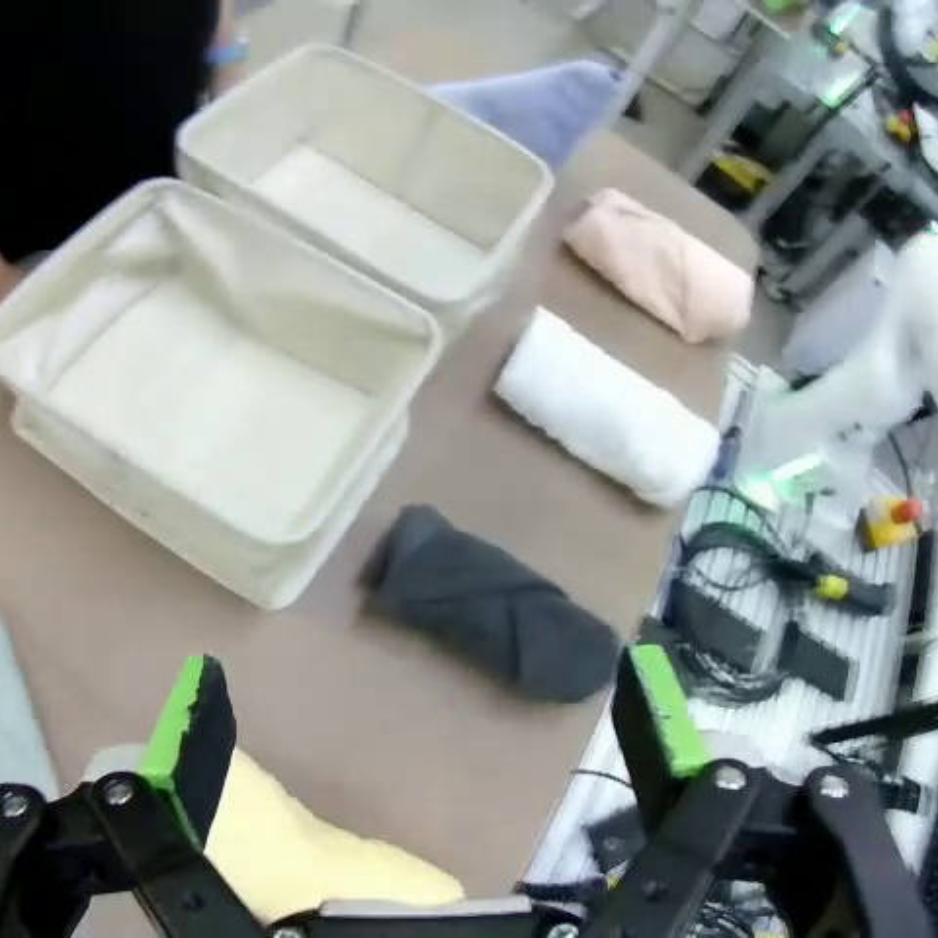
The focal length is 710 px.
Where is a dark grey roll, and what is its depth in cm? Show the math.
Location: (438, 581)
Edges: (469, 658), (522, 565)
Apparent span = sqrt((522 - 469)^2 + (658 - 565)^2) = 107 px
True span: about 8.0 cm
Depth = focal length * true span / apparent span = 710 * 8.0 / 107 = 53.1 cm
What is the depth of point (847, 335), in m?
1.91
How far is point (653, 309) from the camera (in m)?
0.74
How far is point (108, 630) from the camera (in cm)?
48.8
